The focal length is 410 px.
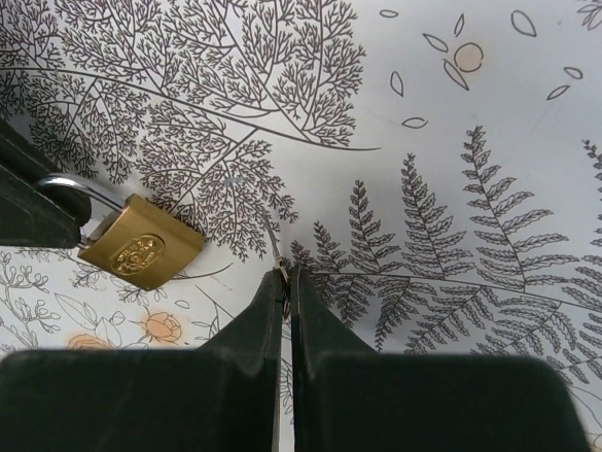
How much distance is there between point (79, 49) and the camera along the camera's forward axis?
13.7 cm

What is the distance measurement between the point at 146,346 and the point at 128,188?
8.1 cm

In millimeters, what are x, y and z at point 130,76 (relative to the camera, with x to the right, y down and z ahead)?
(-58, -51, 136)

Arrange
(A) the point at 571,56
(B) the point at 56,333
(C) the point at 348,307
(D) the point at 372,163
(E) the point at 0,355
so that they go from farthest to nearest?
(E) the point at 0,355 > (B) the point at 56,333 > (C) the point at 348,307 > (D) the point at 372,163 > (A) the point at 571,56

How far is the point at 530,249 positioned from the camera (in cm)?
12.6

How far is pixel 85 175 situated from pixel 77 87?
0.113 feet

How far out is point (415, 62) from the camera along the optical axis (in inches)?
4.42

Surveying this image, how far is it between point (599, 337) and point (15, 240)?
0.19m

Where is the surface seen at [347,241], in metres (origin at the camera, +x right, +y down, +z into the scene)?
(0.016, 0.005, 0.141)

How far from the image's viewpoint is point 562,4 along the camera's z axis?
0.10 metres

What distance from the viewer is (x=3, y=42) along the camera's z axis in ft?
0.47

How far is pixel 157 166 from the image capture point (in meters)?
0.15

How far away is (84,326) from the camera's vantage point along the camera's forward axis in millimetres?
199

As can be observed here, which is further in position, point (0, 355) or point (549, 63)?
point (0, 355)

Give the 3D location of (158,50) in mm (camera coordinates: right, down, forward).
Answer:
(-46, -57, 130)

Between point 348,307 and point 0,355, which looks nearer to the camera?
point 348,307

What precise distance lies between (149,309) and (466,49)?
15.9 centimetres

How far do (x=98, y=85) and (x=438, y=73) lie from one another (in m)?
0.11

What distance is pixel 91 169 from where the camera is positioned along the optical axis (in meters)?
0.16

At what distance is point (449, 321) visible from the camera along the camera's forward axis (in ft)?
0.47

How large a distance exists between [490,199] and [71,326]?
20.1 cm

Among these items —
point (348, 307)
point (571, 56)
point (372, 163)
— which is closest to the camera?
point (571, 56)

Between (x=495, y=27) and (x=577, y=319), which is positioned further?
(x=577, y=319)
